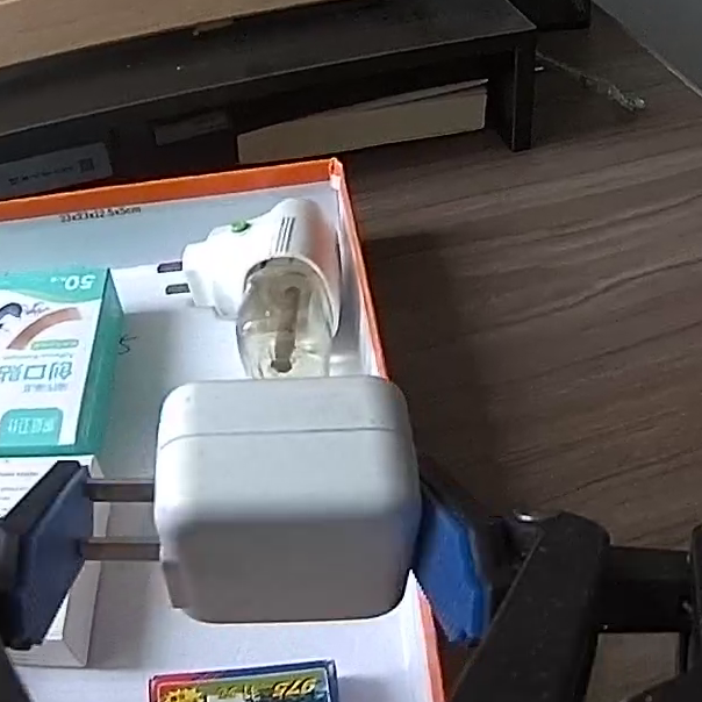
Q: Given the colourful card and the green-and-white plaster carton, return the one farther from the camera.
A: green-and-white plaster carton
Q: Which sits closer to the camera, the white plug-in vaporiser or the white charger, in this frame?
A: white charger
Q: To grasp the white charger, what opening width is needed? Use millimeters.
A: 36
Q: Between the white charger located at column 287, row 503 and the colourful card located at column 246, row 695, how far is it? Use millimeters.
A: 166
